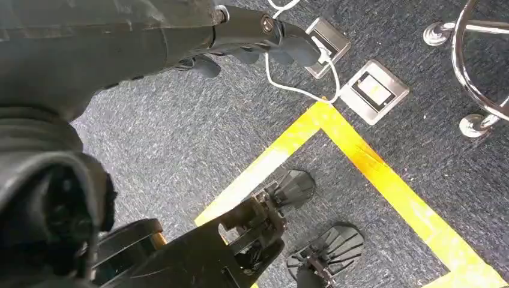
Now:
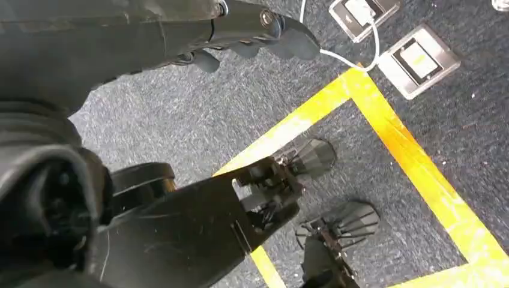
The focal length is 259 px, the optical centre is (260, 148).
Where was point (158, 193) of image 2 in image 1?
[149, 251]
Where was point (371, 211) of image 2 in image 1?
[355, 233]
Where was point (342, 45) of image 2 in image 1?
[306, 81]
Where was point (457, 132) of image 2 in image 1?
[418, 150]
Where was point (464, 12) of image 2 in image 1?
[404, 48]
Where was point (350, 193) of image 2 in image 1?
[333, 218]
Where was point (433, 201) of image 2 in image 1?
[408, 216]
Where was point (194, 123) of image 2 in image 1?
[175, 166]
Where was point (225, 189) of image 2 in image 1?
[212, 237]
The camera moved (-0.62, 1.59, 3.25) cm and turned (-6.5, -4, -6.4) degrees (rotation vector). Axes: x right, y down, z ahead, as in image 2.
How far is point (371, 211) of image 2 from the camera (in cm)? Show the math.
Same point in image 1: (355, 233)
Lens distortion: small
With the camera's turn undone = (355, 233) rotated by (6.5, 4, 6.4) degrees = (364, 214)
Parallax in x = 364 - 371 = -7 px, too small to triangulate
Depth ≈ 69.7 cm
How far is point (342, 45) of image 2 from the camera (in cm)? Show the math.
Same point in image 1: (306, 81)
Lens distortion: small
With the camera's turn undone = (306, 81) rotated by (6.5, 4, 6.4) degrees = (336, 54)
Parallax in y = 54 - 45 = 9 px, too small to triangulate
Depth ≈ 67.1 cm
